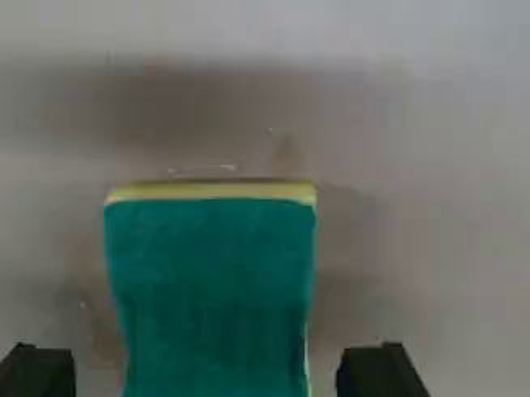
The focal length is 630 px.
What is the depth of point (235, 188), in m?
0.204
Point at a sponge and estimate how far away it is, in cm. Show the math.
Pixel: (208, 258)
Opposite edges: (125, 333), (305, 333)
Span in the image = 305 - 125 = 180 px
Physical span ≈ 5.8 cm
Depth = focal length · physical span / span in the image = 630 · 5.8 / 180 = 20.3 cm
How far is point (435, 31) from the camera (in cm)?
20.9
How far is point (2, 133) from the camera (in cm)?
21.9
